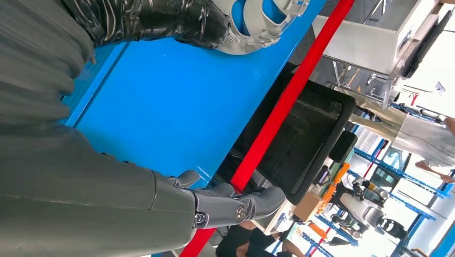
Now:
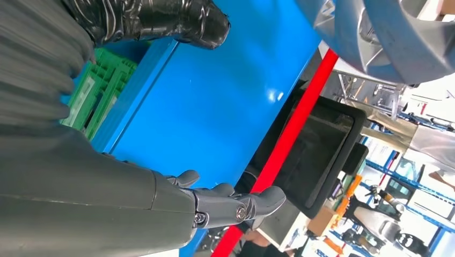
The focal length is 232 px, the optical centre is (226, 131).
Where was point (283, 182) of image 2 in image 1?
[271, 169]
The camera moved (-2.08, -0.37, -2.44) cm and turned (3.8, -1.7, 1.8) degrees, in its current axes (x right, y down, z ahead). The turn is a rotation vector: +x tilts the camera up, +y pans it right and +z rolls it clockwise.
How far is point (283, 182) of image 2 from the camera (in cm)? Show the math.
Match in image 1: (271, 169)
Lens distortion: small
With the camera's turn undone = (271, 169) rotated by (-3.8, 1.7, -1.8) degrees = (280, 184)
Parallax in x = 280 - 283 = -3 px, too small to triangulate
Estimated depth ~ 79.9 cm
